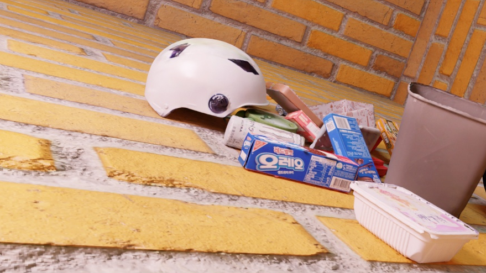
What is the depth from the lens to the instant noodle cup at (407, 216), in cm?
76.2
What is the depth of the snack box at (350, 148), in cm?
100.8
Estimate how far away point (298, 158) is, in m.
0.866
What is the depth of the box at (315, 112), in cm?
122.6
